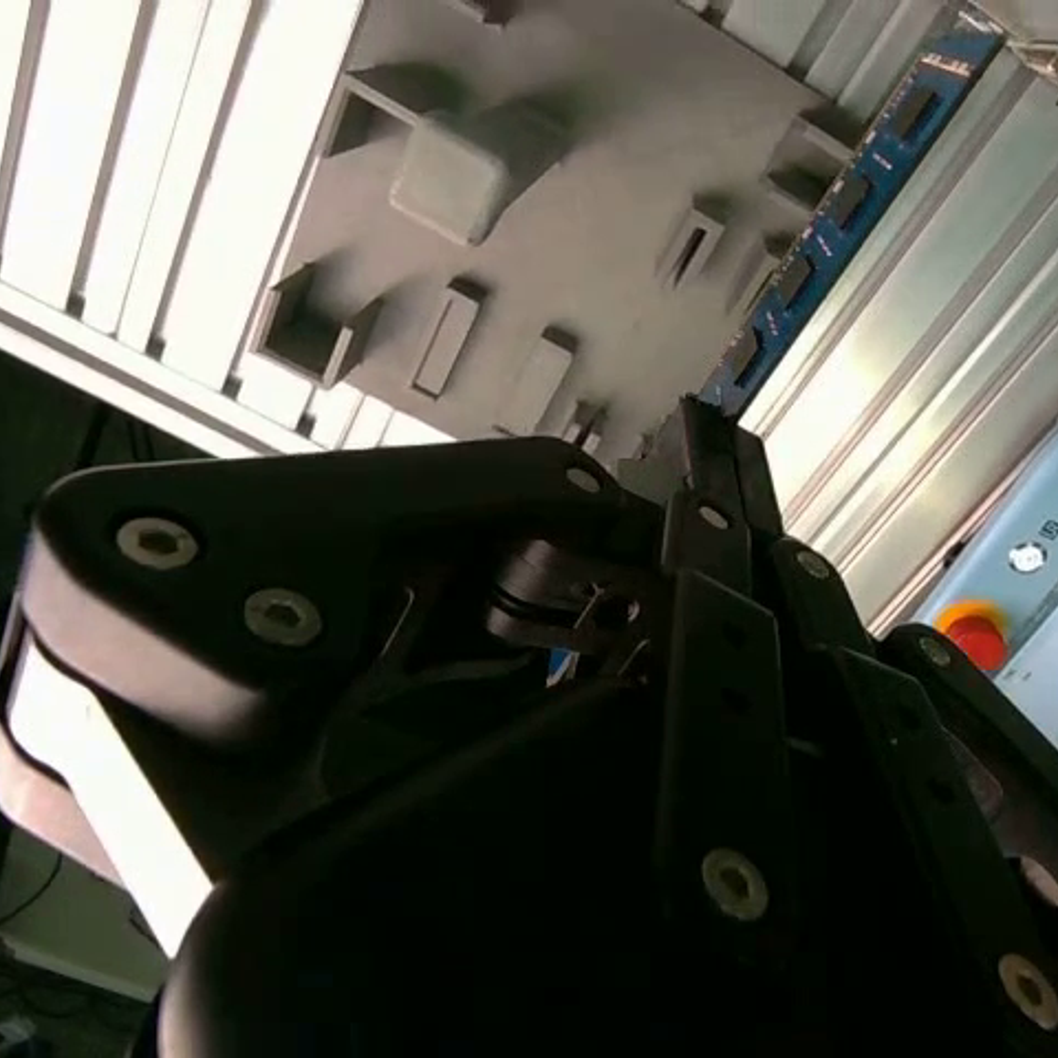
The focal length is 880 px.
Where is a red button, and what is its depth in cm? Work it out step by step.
Position in the image: (970, 627)
Opposite edges: (959, 619), (1005, 664)
Span in the image = sqrt((1005 - 959)^2 + (664 - 619)^2) = 64 px
Physical span ≈ 3.1 cm
Depth = focal length * physical span / span in the image = 880 * 3.1 / 64 = 42.6 cm
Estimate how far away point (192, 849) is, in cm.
6.3
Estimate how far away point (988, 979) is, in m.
0.065
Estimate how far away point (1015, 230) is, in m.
0.376
